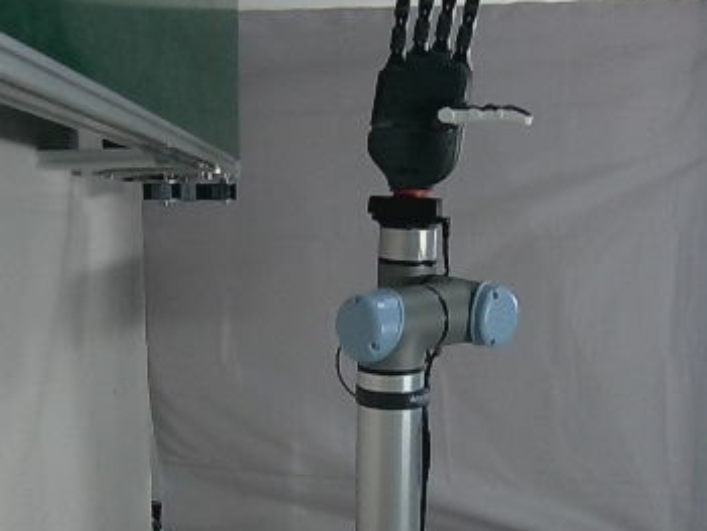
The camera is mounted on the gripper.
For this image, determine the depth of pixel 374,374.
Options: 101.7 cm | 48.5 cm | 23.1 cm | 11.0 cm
101.7 cm
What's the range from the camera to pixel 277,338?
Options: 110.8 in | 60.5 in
60.5 in
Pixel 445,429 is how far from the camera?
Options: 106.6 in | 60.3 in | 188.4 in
60.3 in
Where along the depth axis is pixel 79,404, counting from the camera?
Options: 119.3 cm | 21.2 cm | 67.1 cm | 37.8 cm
119.3 cm
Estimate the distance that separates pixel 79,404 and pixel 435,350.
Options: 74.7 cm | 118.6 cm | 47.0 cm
47.0 cm
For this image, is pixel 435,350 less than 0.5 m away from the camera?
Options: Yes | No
No
